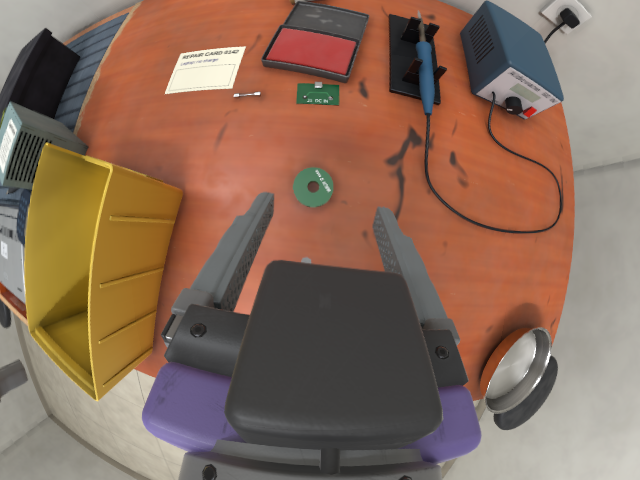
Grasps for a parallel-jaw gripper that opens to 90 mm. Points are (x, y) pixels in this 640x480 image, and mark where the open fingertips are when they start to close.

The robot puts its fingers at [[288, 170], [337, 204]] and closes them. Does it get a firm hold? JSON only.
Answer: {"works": true}

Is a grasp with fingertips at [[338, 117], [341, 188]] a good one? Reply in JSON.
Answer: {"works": false, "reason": "misses"}

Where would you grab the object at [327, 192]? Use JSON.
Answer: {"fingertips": [[283, 187], [342, 187]]}

